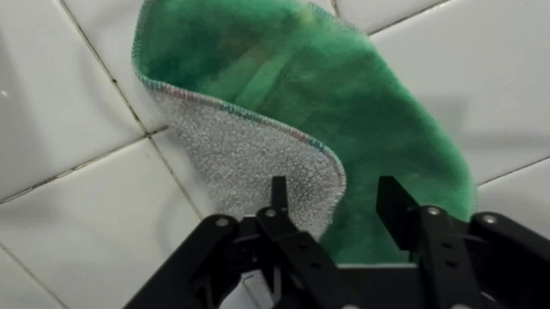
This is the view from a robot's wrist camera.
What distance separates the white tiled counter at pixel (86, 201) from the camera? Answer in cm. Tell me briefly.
About 18.0 centimetres from the camera.
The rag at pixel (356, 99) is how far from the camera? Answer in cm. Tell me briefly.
Maybe 15.7 centimetres.
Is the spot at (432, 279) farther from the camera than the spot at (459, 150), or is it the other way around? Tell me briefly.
It would be the spot at (459, 150).
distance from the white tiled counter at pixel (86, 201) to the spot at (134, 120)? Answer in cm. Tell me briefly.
~5.8 centimetres
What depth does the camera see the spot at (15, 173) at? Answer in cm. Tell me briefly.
Roughly 17.0 centimetres.
